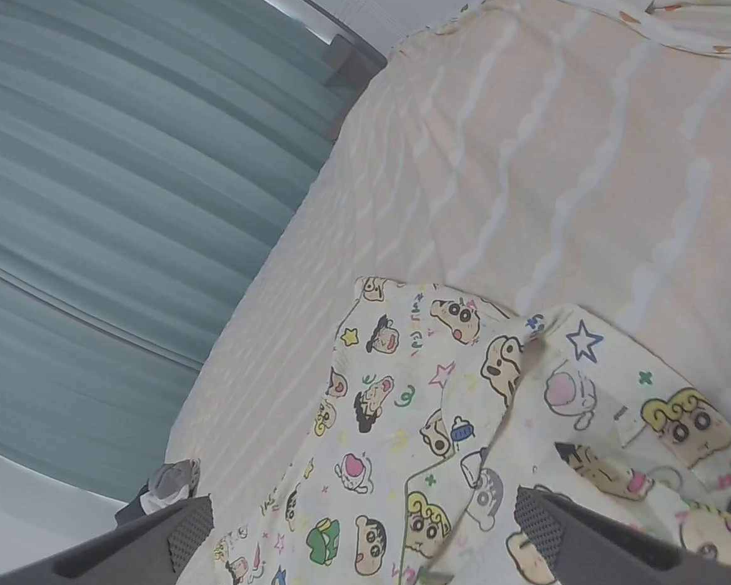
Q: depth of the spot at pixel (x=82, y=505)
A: around 153.5cm
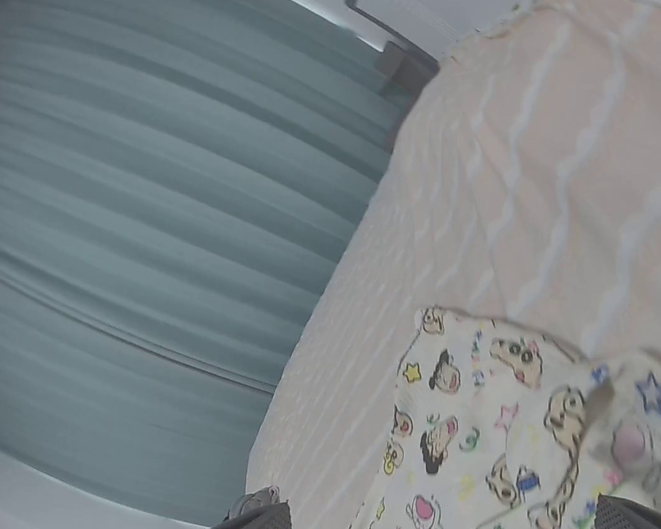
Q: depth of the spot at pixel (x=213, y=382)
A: around 175.9cm
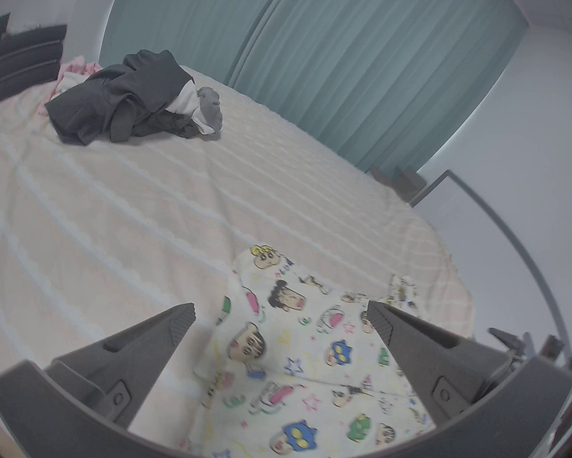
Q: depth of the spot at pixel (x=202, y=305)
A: around 20.5cm
